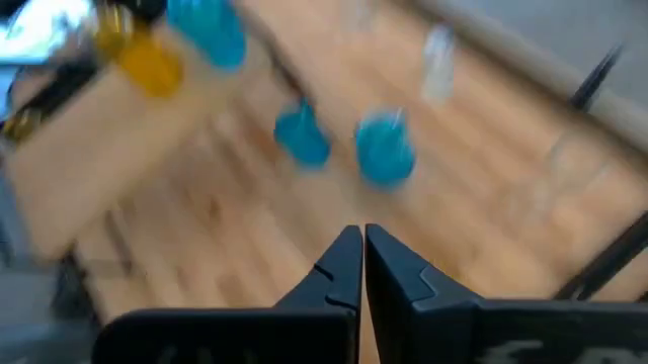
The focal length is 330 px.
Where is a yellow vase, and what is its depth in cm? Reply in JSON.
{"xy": [125, 43], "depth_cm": 36.5}
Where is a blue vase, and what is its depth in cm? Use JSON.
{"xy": [300, 137], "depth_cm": 44.3}
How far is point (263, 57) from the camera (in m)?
0.410
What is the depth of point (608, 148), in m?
0.416
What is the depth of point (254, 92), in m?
0.580
